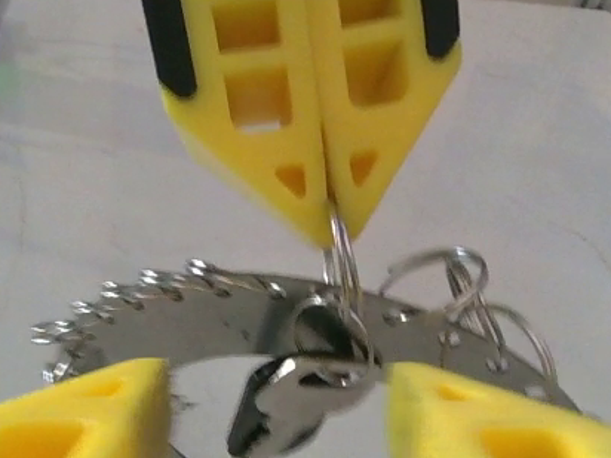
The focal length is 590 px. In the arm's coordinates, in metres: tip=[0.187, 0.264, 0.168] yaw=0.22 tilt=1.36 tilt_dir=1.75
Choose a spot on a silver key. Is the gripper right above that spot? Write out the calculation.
Silver key: pixel (288, 402)
Spot straight below the gripper: below the picture
Offset right in the picture ≈ 0.006 m
Offset up in the picture ≈ 0.011 m
Picture right, in the arm's axes = (cos(yaw), sin(yaw)) = (cos(0.22), sin(0.22)) = (0.976, 0.218)
Picture up, in the arm's axes = (-sin(yaw), cos(yaw)) = (-0.218, 0.976)
Move = offset right × picture right + offset up × picture up = 0.006 × (0.976, 0.218) + 0.011 × (-0.218, 0.976) = (0.003, 0.012) m
Target = tip + move = (0.187, 0.264) + (0.003, 0.012) = (0.190, 0.276) m
Length of the move = √(0.003² + 0.012²) = 0.012 m
Lined up (within 0.02 m)? 0.012 < 0.02, so yes
